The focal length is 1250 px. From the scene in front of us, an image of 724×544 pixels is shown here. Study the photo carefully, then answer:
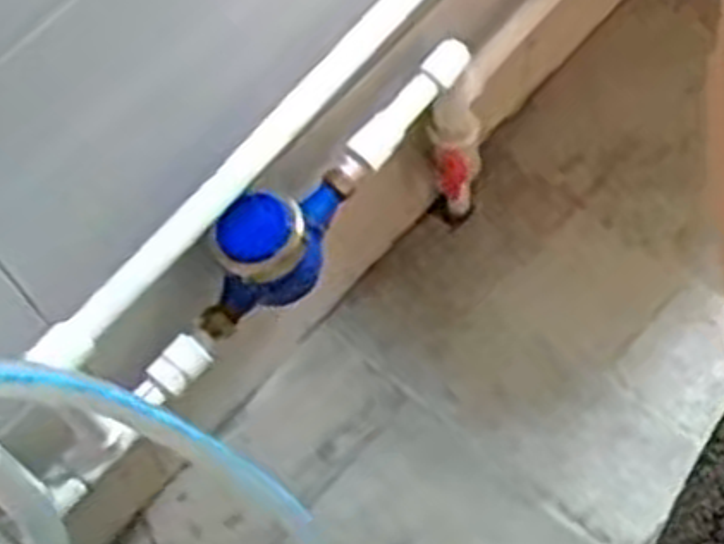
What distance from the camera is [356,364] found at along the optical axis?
1.312 metres

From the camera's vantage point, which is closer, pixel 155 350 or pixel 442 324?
pixel 155 350

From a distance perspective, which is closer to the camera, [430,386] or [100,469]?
[100,469]

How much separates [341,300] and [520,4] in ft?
1.157

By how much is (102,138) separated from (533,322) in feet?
1.765

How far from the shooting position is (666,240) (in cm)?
135.5

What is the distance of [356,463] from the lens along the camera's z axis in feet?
4.151

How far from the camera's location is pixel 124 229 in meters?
1.064

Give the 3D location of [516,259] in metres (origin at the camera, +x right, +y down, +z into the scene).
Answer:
(0.169, -0.015, 1.367)

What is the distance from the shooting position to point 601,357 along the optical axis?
1.300 m

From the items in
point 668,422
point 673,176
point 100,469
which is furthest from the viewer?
point 673,176

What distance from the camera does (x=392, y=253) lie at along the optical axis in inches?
53.23

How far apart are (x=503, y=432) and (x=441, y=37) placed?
0.400m

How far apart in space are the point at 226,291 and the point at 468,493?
0.338m

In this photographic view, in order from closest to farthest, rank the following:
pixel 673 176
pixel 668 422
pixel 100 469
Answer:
pixel 100 469 → pixel 668 422 → pixel 673 176

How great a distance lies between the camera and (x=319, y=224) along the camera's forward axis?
3.528 feet

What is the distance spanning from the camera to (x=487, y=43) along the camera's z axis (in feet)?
3.927

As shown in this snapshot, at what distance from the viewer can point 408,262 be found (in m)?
1.354

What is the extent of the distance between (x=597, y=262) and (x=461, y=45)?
0.336 meters

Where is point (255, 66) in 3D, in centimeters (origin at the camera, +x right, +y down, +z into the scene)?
(-8.4, -16.6, 105.8)

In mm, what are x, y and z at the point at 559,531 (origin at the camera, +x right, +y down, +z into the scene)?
(193, 253, 1203)

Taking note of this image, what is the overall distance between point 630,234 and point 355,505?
0.425 m

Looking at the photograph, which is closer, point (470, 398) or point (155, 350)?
point (155, 350)
